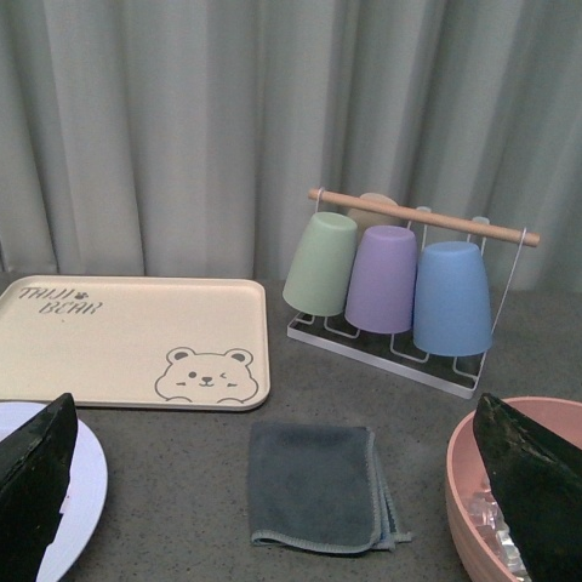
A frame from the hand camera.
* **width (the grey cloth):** 12.4 cm.
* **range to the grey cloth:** 41.9 cm.
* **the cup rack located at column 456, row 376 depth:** 56.1 cm.
